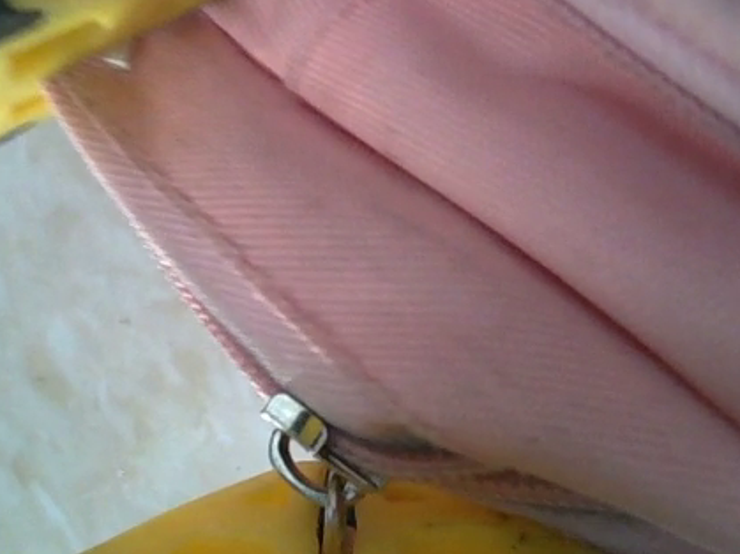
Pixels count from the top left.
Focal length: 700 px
Which is nearer to the camera, would you say: pixel <67, 424> or pixel <368, 491>?
Answer: pixel <368, 491>
From where this photo was taken, how far away is pixel <460, 431> in mm?
Answer: roughly 76 millimeters
For this image, determine the depth of pixel <334, 456>. Give it in mm.
Answer: roughly 84 millimeters
How far into the scene is pixel <567, 244>, counting from the camera in mm?
Answer: roughly 80 millimeters
